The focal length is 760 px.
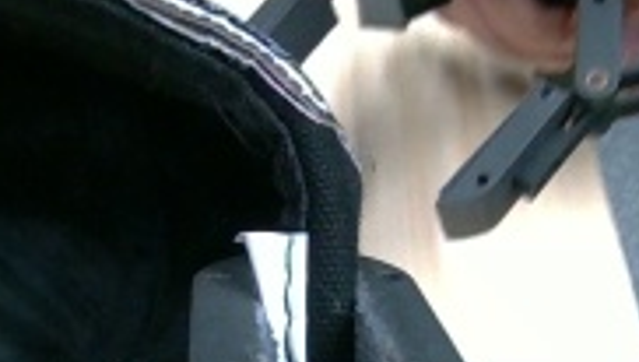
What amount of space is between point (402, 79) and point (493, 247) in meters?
0.086

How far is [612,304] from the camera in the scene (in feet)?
0.921

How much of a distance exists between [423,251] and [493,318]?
0.034 m

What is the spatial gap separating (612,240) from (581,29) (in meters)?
0.125

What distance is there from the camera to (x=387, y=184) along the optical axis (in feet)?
0.966

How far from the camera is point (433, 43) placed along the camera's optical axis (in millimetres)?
347

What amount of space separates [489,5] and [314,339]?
7.37 inches

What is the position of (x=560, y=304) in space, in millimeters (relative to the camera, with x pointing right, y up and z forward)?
(83, -44, 276)

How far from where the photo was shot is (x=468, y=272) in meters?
0.276

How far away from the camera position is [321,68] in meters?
0.325

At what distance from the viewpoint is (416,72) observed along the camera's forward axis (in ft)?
1.097

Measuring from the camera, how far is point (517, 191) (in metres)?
0.196

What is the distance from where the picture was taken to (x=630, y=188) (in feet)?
4.104

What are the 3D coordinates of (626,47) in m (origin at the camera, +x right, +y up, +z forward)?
(0.078, 0.033, 0.211)

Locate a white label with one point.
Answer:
(275, 325)
